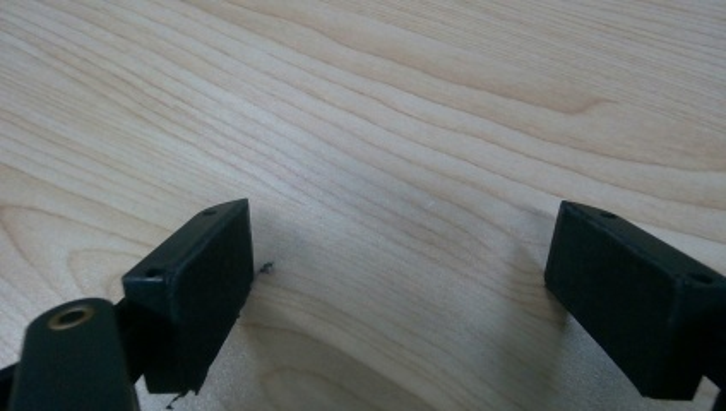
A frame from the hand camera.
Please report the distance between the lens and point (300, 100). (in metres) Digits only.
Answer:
0.132
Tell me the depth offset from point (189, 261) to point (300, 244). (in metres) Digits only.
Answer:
0.042
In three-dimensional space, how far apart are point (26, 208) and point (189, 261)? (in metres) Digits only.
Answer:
0.088
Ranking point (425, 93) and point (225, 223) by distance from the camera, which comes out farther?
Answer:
point (425, 93)
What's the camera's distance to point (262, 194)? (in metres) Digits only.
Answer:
0.115
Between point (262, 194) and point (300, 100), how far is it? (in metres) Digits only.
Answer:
0.039
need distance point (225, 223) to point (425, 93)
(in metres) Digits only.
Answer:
0.087
